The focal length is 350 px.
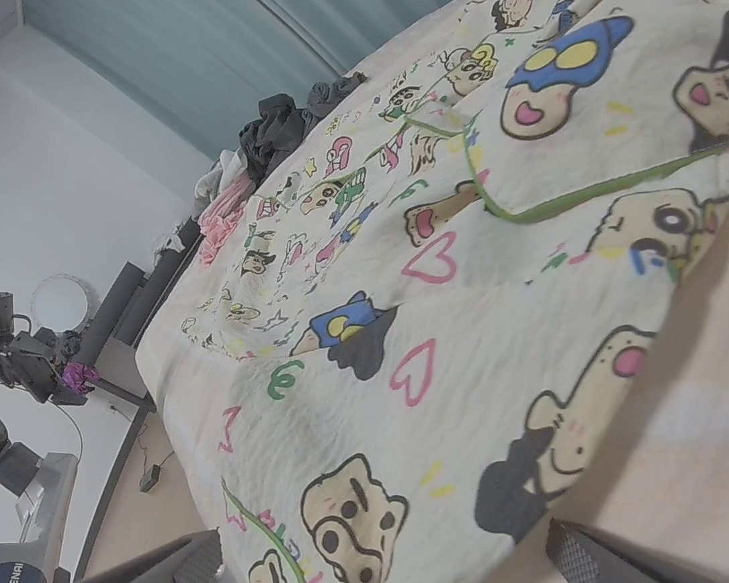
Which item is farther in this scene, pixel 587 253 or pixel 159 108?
pixel 159 108

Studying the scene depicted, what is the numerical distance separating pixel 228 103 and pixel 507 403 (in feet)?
8.70

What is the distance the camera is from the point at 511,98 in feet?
0.38

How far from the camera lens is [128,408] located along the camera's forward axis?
2.32m

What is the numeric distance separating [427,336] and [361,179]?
0.20 meters

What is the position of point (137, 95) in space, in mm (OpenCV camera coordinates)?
(-1728, -1588, 2301)

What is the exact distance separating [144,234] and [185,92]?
1121 mm

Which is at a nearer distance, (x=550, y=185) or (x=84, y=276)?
(x=550, y=185)

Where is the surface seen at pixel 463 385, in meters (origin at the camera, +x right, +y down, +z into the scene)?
(0.028, 0.026, 0.092)

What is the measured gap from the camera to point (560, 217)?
10.1cm

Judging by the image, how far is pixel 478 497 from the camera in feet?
0.23

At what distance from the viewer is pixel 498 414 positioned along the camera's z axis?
0.08 m

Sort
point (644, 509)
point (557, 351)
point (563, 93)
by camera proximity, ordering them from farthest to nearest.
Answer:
point (563, 93) > point (557, 351) > point (644, 509)

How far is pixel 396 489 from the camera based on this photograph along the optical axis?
0.09 m

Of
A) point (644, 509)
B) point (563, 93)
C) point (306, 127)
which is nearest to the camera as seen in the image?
point (644, 509)

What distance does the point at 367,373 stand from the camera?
0.402 ft

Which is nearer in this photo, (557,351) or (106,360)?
(557,351)

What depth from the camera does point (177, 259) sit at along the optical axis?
2573 mm

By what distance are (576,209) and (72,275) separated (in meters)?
3.12

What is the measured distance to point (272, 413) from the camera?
13.7 centimetres

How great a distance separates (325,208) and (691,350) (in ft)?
1.01

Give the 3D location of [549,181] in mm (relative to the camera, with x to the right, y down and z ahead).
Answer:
(60, -38, 106)

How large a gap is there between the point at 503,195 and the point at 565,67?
0.05 metres
